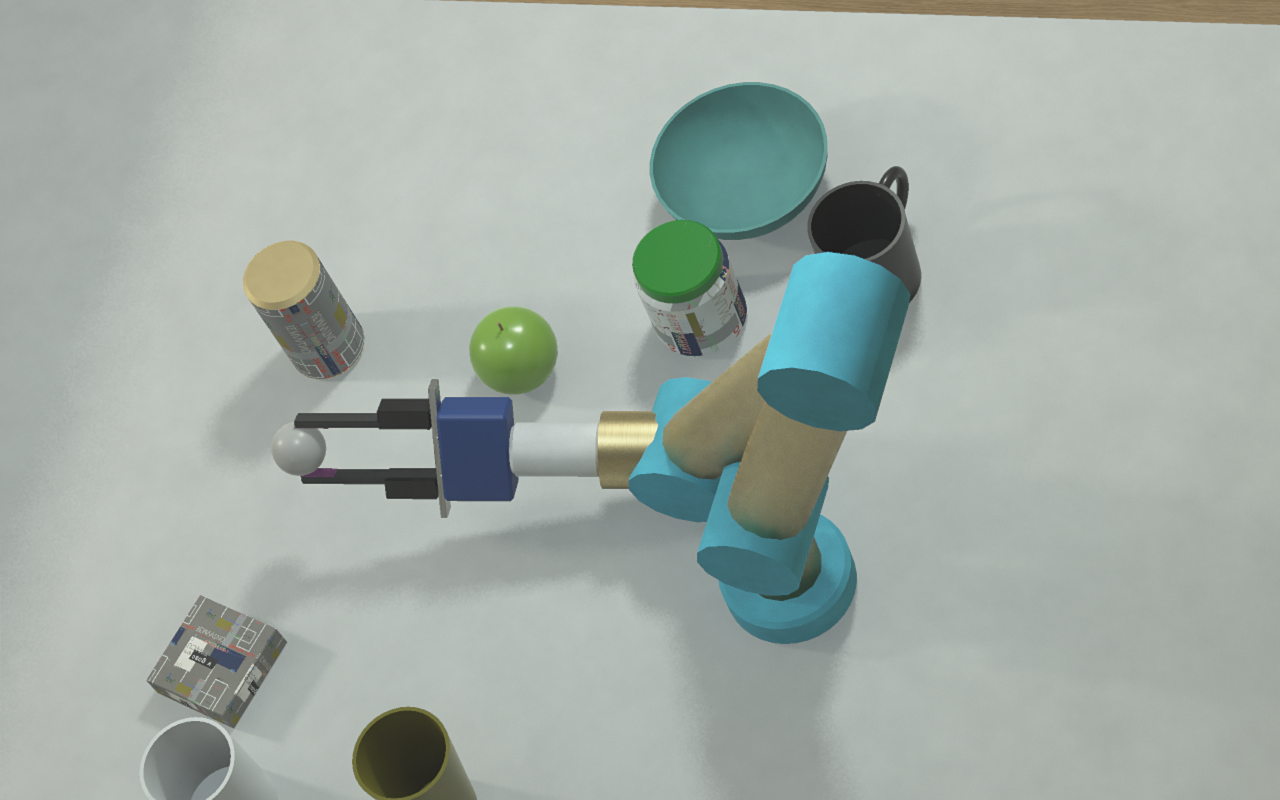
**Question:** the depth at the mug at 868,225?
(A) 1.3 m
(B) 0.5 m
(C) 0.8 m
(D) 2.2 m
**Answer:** (D) 2.2 m

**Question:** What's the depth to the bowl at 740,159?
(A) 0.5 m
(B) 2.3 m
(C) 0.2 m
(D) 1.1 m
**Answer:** (B) 2.3 m

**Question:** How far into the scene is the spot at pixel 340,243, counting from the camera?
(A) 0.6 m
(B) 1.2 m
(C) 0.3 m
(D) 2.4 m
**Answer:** (D) 2.4 m

